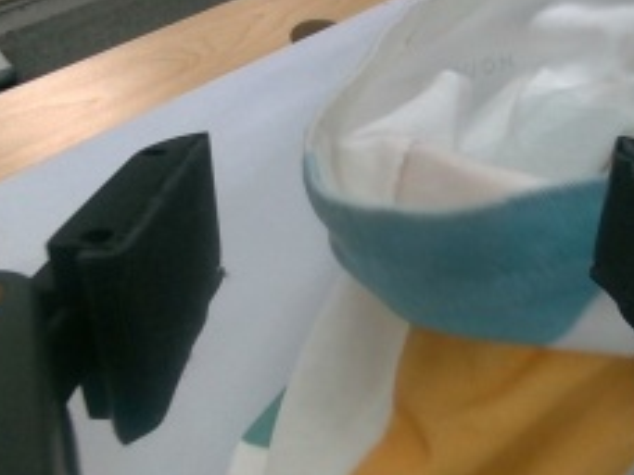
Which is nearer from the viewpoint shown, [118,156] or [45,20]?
[118,156]

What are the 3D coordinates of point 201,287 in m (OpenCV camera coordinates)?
(-0.019, 0.008, 0.104)

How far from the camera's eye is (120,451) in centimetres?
26.5

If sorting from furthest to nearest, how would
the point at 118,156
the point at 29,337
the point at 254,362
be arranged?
the point at 118,156 → the point at 254,362 → the point at 29,337

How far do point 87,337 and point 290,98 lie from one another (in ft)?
1.131

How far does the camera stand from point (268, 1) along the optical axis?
51.6 cm

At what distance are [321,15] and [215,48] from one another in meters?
0.097

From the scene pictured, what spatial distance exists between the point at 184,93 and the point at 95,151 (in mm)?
72

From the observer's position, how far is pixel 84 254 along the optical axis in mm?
78

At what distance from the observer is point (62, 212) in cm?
34.6

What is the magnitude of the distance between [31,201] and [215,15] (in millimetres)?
233

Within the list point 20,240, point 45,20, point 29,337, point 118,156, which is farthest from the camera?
point 45,20

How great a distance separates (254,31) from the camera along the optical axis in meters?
0.487

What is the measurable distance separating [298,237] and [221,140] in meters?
0.091

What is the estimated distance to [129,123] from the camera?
0.390 meters

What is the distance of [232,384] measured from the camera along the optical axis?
0.285m

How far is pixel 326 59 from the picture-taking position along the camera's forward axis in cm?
43.7

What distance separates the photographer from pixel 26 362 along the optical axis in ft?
0.217

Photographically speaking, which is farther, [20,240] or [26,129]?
[26,129]

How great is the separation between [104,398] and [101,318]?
1.3 centimetres

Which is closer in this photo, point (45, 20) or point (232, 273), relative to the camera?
point (232, 273)

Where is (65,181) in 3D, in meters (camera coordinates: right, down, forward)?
(-0.143, -0.032, 0.359)

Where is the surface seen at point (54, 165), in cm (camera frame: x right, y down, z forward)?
(-15.3, -4.2, 36.7)
